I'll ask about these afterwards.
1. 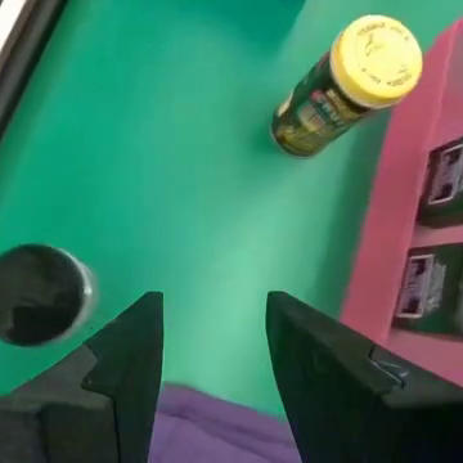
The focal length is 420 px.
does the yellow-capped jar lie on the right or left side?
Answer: Right
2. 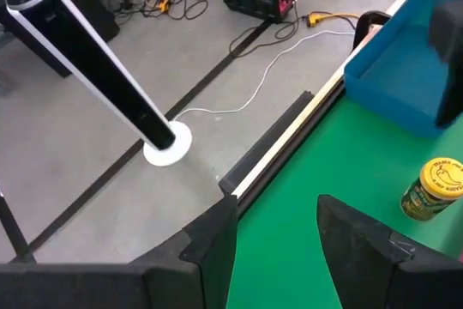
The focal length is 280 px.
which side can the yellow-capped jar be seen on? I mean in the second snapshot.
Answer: Right
